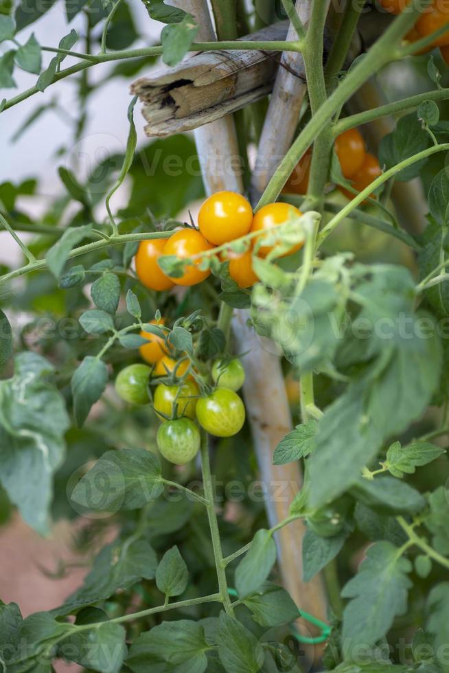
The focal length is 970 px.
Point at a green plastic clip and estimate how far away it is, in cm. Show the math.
Location: (307, 619)
Opposite edges: (228, 590), (328, 636)
Apparent size = sqrt((328 - 228)**2 + (636 - 590)**2) = 110 px
True size ~ 6.3 cm
Depth = focal length * true size / apparent size = 970 * 6.3 / 110 = 55.6 cm
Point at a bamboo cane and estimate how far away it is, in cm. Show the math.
Location: (208, 86)
Opposite edges: (143, 115), (285, 38)
Apparent size = sqrt((285 - 143)**2 + (115 - 38)**2) = 162 px
True size ~ 7.7 cm
Depth = focal length * true size / apparent size = 970 * 7.7 / 162 = 46.1 cm
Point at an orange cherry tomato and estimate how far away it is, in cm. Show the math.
Location: (187, 250)
Opposite edges: (183, 229), (194, 284)
Apparent size = sqrt((194 - 183)**2 + (284 - 229)**2) = 56 px
True size ~ 2.7 cm
Depth = focal length * true size / apparent size = 970 * 2.7 / 56 = 46.8 cm
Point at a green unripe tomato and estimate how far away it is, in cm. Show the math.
Location: (221, 413)
Opposite edges: (197, 402), (244, 422)
Apparent size = sqrt((244 - 197)**2 + (422 - 402)**2) = 51 px
True size ~ 2.6 cm
Depth = focal length * true size / apparent size = 970 * 2.6 / 51 = 49.5 cm
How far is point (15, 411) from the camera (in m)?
0.388
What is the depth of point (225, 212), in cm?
44.1
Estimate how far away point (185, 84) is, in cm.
45.8
